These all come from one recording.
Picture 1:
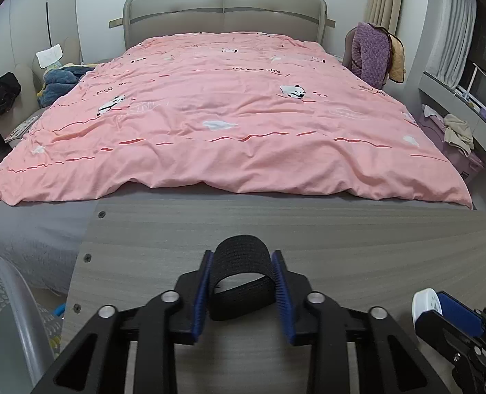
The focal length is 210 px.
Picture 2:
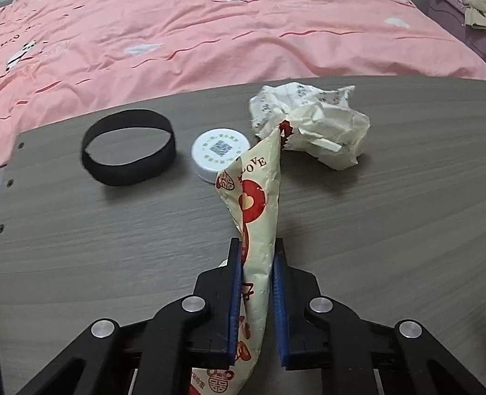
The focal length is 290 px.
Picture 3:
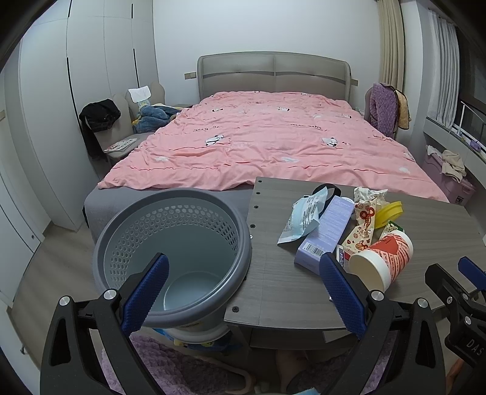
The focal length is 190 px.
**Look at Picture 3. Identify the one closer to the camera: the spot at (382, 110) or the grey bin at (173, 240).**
The grey bin at (173, 240), I think.

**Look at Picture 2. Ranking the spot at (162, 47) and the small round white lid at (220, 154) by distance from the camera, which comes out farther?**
The spot at (162, 47) is farther.

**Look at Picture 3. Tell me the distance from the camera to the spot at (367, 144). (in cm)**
82.0 cm from the camera.

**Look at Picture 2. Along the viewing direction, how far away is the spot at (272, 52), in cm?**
I'd say 40.7 cm.

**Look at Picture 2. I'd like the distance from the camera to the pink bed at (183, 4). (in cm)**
55.1 cm from the camera.

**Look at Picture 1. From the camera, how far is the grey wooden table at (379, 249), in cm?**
I'd say 15.2 cm.

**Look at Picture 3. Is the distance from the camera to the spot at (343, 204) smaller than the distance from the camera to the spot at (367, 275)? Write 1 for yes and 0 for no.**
0

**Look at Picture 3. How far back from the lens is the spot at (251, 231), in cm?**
The depth is 30.4 cm.

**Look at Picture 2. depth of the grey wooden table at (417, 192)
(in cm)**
Close to 18.1 cm.

